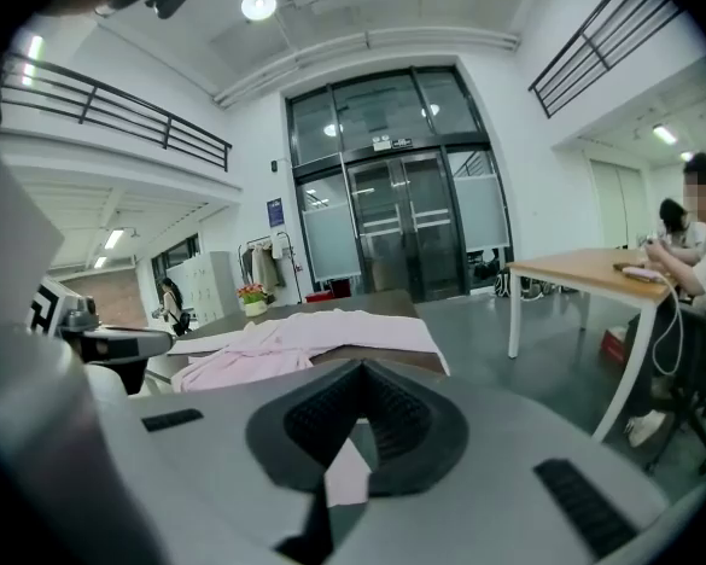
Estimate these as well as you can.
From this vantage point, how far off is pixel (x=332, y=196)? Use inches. 113.8 in.
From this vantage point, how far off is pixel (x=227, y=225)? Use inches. 119.6 in.
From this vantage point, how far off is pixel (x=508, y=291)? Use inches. 84.0 in.
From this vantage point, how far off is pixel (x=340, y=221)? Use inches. 115.8 in.
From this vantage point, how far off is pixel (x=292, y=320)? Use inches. 29.8 in.
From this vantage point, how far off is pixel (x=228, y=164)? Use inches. 110.6 in.
